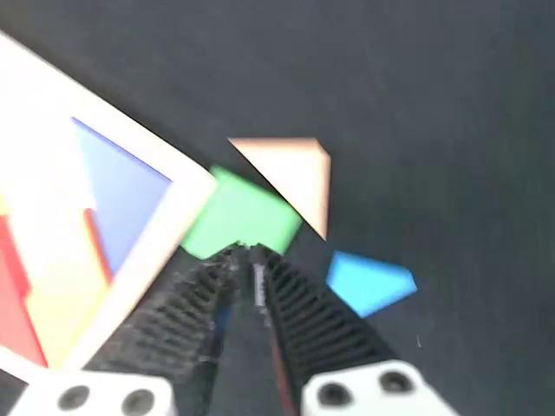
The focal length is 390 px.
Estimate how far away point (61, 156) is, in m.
0.154
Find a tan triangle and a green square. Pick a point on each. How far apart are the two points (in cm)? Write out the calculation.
Tan triangle: pixel (293, 177), depth ~ 15.9 cm
Green square: pixel (240, 221), depth ~ 16.0 cm
Offset across the image ~ 2.8 cm
Depth offset = 16.0 - 15.9 = 0.1 cm
Straight-line distance = sqrt(offset across the image**2 + depth offset**2) = sqrt(2.8**2 + 0.1**2) = 2.8 cm
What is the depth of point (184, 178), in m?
0.156
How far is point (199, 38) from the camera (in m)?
0.149
